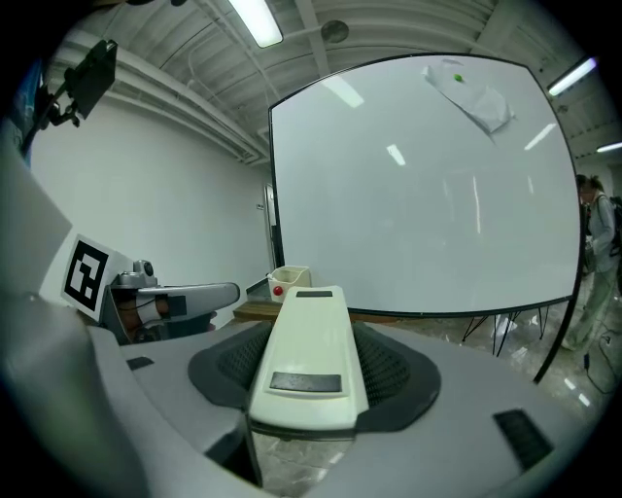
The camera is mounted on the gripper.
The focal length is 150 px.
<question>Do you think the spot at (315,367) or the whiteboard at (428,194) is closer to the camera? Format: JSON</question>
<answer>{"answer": "spot at (315,367)"}</answer>
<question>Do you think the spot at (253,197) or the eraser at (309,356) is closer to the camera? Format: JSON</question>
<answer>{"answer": "eraser at (309,356)"}</answer>
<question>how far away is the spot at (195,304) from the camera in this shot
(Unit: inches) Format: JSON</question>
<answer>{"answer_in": 4.5}</answer>
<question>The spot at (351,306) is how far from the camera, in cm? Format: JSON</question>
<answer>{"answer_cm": 47.1}</answer>
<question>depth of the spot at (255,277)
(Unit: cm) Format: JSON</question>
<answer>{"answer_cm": 249.2}</answer>
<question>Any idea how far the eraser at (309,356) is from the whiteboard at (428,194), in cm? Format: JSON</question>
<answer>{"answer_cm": 45.0}</answer>
